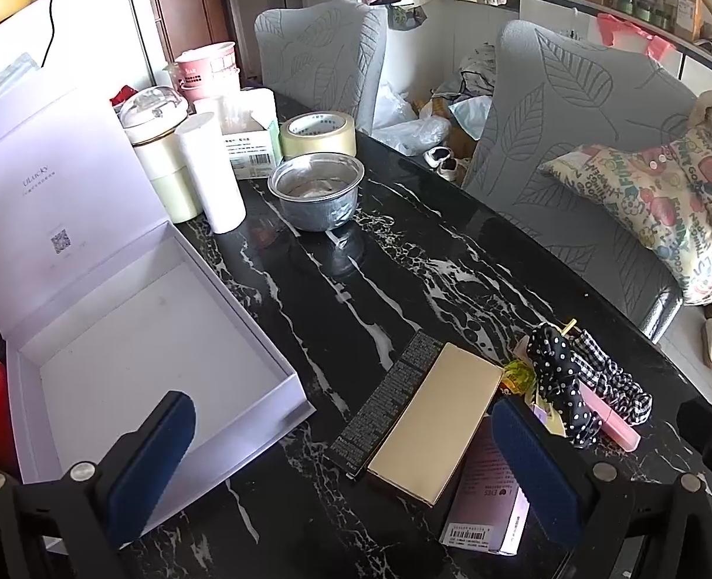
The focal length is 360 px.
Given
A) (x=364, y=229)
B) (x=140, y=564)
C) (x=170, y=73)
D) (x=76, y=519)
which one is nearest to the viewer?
(x=76, y=519)

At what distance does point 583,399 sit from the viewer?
0.650ft

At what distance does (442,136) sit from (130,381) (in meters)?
1.799

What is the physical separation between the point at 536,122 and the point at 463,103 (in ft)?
4.574

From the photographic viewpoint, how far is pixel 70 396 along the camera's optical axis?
247mm

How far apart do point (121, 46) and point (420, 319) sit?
3.139 ft

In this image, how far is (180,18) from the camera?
247.1 centimetres

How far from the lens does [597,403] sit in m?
0.206

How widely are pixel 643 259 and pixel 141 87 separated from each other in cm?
111.5

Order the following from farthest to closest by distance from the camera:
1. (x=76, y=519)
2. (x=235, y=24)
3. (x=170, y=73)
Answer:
(x=235, y=24) > (x=170, y=73) > (x=76, y=519)

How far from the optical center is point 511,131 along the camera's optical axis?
1.572 ft

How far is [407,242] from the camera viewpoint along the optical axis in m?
0.357

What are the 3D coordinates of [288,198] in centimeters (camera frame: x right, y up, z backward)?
(-6.3, 8.5, -32.6)

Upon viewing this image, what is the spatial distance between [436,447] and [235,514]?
0.457ft

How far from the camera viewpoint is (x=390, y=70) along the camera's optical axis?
1.848 m

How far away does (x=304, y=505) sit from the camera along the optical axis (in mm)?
202

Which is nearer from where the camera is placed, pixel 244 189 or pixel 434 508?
pixel 434 508

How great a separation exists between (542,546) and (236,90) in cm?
59.5

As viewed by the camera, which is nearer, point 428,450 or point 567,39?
point 428,450

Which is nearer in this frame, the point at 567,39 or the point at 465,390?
the point at 465,390

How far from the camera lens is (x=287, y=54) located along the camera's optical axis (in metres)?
0.682

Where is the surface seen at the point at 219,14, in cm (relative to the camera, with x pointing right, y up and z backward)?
(-133.8, 279.0, -266.0)

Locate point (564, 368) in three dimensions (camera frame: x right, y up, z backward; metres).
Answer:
(0.131, -0.049, -0.194)
